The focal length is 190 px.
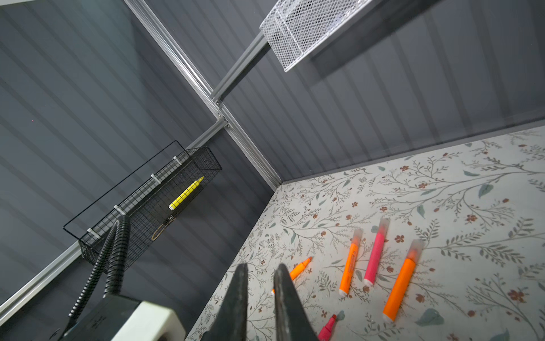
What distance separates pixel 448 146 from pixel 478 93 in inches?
4.53

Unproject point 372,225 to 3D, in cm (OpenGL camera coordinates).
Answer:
(24.2, -12.1, -42.0)

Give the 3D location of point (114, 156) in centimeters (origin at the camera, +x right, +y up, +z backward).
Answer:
(-45.0, 2.9, -58.2)

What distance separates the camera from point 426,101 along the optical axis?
0.446m

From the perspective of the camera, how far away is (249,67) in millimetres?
640

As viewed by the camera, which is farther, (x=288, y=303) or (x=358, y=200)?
(x=358, y=200)

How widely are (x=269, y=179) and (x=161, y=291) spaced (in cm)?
56.2

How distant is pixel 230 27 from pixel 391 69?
46.5 cm

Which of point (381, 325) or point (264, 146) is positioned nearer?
point (381, 325)

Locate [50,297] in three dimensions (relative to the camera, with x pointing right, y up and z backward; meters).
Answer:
(-0.500, -0.290, -0.448)

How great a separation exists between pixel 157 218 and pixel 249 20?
24.52 inches

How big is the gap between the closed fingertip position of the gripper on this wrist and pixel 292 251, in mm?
465

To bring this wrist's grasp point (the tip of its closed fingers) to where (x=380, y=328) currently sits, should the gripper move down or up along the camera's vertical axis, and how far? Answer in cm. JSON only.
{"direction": "down", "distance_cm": 17.6}

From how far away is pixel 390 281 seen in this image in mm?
321

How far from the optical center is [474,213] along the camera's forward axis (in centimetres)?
31.3

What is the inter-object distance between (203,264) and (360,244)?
0.518 m

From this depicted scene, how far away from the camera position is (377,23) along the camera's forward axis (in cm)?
40.9

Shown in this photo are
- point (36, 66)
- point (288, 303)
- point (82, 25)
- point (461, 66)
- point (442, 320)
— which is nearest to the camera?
point (288, 303)

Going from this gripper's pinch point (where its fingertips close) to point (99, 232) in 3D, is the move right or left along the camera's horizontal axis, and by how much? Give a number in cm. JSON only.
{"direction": "left", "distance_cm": 43.5}

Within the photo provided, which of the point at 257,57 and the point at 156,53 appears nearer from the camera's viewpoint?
the point at 257,57

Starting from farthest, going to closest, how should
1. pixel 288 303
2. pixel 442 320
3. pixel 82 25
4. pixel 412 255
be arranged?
pixel 82 25 → pixel 412 255 → pixel 442 320 → pixel 288 303

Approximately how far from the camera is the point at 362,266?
36.9 cm

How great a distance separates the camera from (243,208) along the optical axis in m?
0.810

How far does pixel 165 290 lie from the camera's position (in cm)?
58.8

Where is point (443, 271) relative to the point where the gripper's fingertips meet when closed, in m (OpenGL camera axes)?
(0.273, -0.097, -0.191)

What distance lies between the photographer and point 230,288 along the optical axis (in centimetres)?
7.5
